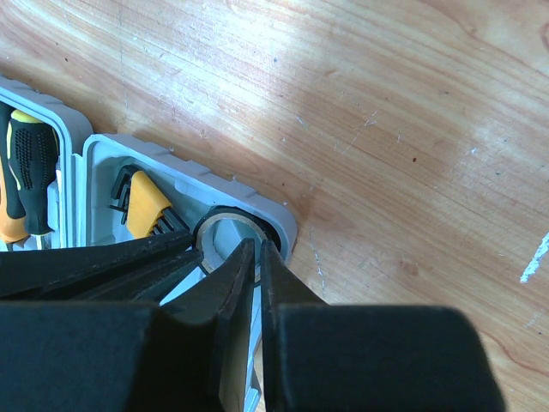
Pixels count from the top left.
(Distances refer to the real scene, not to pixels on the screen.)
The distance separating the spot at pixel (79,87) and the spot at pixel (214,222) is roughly 4.6 inches.
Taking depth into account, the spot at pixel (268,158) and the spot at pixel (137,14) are 3.7 inches apart.
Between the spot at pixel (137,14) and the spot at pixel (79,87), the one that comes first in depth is the spot at pixel (137,14).
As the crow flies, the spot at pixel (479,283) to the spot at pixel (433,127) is 2.7 inches.
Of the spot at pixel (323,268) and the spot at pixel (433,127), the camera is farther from the spot at pixel (323,268).
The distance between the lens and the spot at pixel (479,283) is 5.5 inches.
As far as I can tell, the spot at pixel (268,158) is 6.2 inches from the camera.
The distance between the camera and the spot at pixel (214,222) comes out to 6.6 inches.
